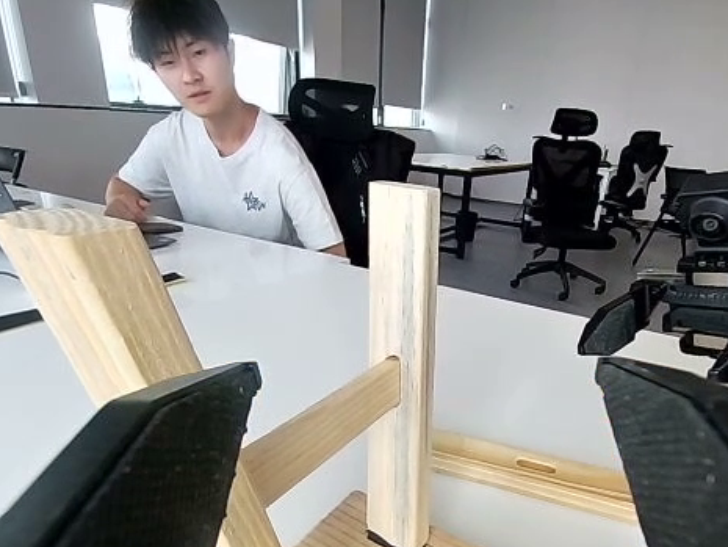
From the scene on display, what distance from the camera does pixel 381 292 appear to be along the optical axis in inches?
10.22

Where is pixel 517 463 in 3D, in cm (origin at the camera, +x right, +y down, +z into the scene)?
(12.3, 15.1, 35.4)

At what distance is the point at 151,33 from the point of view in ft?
3.278

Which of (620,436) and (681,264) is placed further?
(681,264)

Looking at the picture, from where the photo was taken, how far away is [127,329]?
130 millimetres

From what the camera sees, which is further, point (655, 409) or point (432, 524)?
point (432, 524)

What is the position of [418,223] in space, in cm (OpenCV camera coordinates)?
(2.9, -2.5, 24.7)

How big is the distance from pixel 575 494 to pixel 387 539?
0.155 meters

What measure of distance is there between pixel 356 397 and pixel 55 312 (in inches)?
5.13

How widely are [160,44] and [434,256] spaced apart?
0.948 metres

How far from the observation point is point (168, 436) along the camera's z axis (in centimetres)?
6.7

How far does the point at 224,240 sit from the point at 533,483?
906 mm

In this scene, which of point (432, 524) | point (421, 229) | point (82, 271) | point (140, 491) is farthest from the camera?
point (432, 524)

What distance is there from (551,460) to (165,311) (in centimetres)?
33.1

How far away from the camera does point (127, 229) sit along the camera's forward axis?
0.132 metres

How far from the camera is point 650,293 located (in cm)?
27.4

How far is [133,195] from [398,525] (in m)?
1.174

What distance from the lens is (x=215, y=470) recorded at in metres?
0.078

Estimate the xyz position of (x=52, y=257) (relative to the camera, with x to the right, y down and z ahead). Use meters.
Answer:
(-0.076, -0.003, 0.128)

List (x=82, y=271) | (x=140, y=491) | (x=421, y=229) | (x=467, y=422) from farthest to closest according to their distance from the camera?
(x=467, y=422)
(x=421, y=229)
(x=82, y=271)
(x=140, y=491)

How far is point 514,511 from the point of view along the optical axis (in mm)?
329

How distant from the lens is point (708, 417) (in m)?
0.057

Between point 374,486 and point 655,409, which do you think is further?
point 374,486
